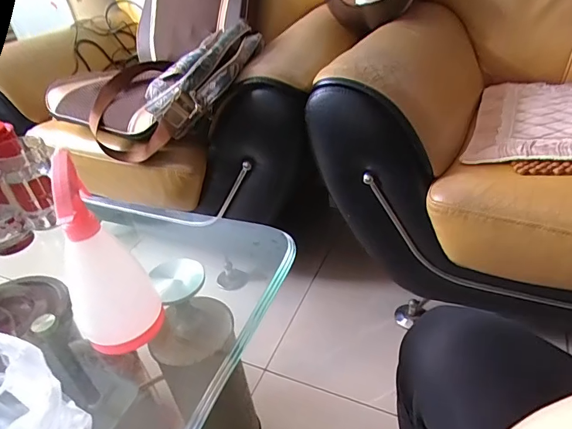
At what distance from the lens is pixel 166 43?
1.245m

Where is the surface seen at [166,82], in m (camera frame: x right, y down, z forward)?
(-0.235, -0.260, 0.827)

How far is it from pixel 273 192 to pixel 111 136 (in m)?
0.402

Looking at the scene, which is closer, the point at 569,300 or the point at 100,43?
the point at 569,300

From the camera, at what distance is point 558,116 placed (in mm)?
777

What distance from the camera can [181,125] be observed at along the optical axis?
807mm

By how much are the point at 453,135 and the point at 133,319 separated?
72.6 centimetres

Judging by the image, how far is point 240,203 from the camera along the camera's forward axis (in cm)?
100.3

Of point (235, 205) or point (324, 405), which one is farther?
point (235, 205)

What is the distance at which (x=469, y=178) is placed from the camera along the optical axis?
70.2 cm

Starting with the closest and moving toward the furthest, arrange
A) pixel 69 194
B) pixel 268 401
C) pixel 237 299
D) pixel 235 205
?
pixel 69 194 < pixel 268 401 < pixel 235 205 < pixel 237 299

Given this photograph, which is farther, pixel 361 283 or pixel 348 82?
pixel 361 283

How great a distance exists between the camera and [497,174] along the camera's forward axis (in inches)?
27.68

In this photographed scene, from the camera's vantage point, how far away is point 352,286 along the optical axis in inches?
43.60

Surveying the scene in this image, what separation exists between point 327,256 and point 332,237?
77 mm

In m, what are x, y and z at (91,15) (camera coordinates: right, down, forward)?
(-0.704, -0.718, 1.515)

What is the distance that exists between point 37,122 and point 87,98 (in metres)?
0.274

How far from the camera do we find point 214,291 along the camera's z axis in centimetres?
116.6

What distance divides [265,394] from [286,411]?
6.1 cm

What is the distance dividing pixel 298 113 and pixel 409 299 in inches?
20.86

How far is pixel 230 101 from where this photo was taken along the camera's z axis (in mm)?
797

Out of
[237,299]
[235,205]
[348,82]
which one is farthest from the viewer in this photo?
[237,299]

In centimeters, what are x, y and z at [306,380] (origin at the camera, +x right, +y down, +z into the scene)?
(4.4, 35.9, 90.9)
